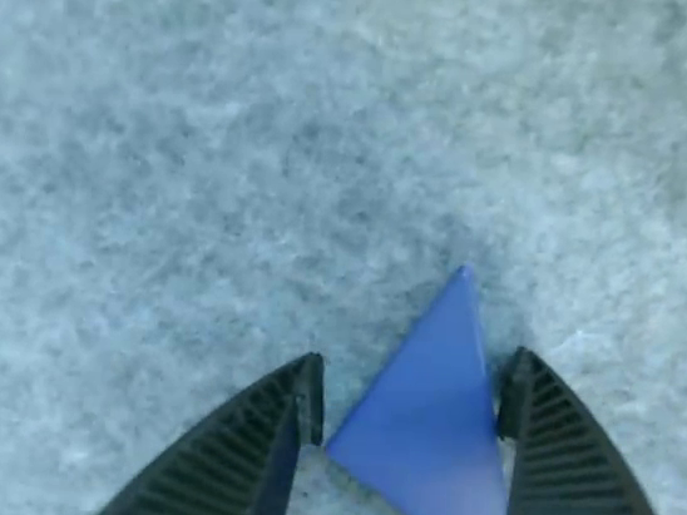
point <142, 459> depth (from camera): 12.8 centimeters.
estimated depth of point <134, 31>: 12.2 centimeters.
measured distance point <134, 31> to point <40, 451>: 9.5 centimeters.
depth to point <48, 489>: 12.9 centimeters.
